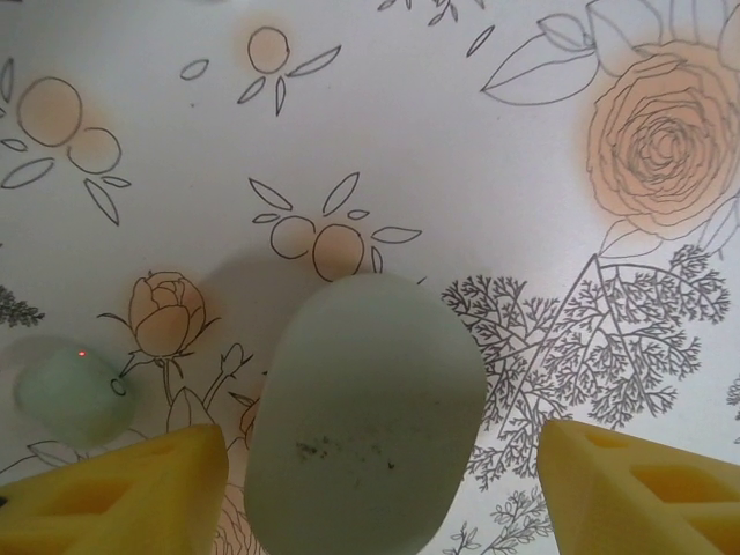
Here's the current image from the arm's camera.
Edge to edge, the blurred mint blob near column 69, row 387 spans 0.9 inches.
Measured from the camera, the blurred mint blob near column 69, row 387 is 3.5 inches away.
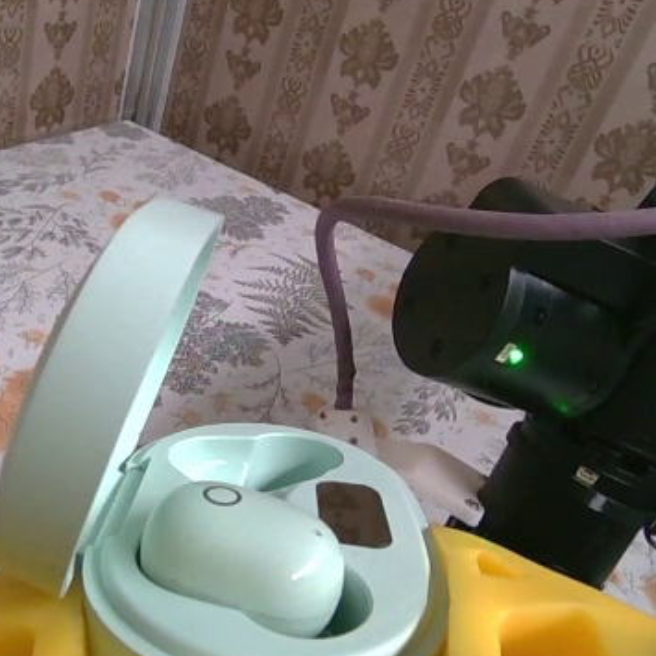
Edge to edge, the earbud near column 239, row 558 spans 0.5 inches.
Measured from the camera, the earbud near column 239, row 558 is 2.7 inches away.
